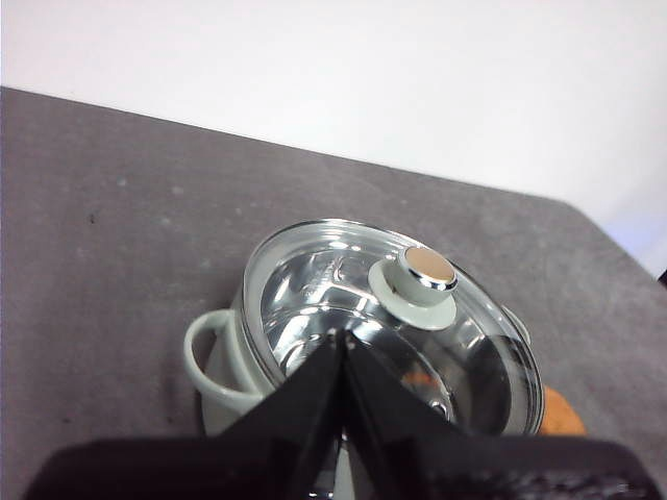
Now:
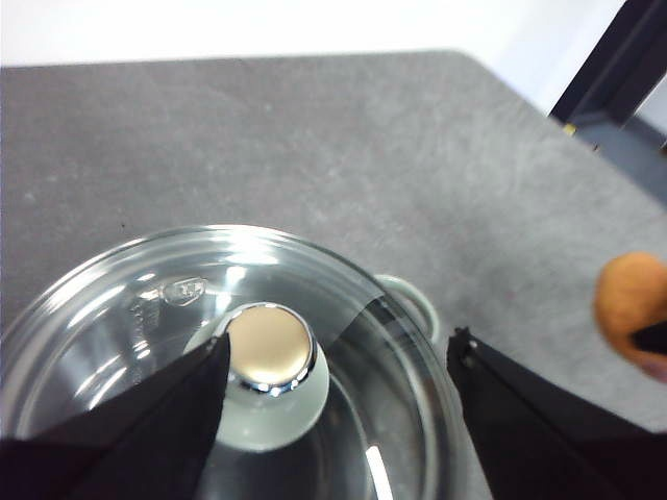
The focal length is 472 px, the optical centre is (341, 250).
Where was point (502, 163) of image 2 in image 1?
[597, 291]
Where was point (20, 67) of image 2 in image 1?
[243, 136]
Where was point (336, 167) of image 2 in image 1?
[450, 253]
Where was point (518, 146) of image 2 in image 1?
[614, 284]
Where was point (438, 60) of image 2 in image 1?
[547, 206]
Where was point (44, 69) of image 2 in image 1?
[258, 142]
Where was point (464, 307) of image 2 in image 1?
[547, 383]
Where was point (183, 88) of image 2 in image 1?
[346, 175]
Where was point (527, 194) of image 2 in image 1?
[619, 321]
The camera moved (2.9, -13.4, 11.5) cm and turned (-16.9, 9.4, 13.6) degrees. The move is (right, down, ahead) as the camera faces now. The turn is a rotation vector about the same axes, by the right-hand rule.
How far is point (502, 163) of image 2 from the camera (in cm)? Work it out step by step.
Same point in image 1: (597, 291)
Lens distortion: small
Without the rotation = (597, 291) rotated by (16.9, -9.4, -13.6) degrees = (497, 102)
Disparity in y = 102 − 163 = -61 px
Pixels from centre = 102 − 250 = -148 px
Depth = (focal length × move down − pixels from centre × move ahead) ÷ disparity = (472 × (-13.4) − (-148) × 11.5) ÷ (-61) = (-6324.8 − (-1702)) ÷ (-61) = -4622.8 ÷ (-61) = 75.8 cm
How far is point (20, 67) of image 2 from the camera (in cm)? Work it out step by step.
Same point in image 1: (243, 136)
Lens distortion: small
Without the rotation = (243, 136) rotated by (16.9, -9.4, -13.6) degrees = (93, 4)
Disparity in x = 93 − 20 = 73 px
Pixels from centre = 93 − 341 = -248 px
Depth = (focal length × move right − pixels from centre × move ahead) ÷ disparity = (472 × 2.9 − (-248) × 11.5) ÷ 73 = (1368.8 − (-2852)) ÷ 73 = 4220.8 ÷ 73 = 57.8 cm
